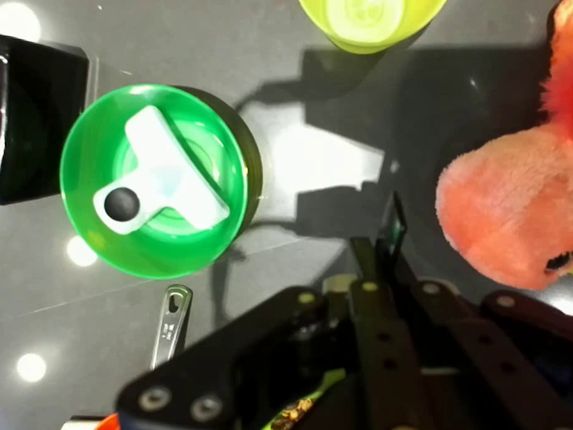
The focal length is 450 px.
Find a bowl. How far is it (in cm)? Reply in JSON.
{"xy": [163, 251], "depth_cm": 31.8}
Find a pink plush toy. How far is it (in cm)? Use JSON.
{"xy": [521, 225], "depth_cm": 23.5}
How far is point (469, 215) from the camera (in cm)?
25.0
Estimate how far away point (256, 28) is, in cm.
30.2
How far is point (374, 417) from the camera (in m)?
0.072
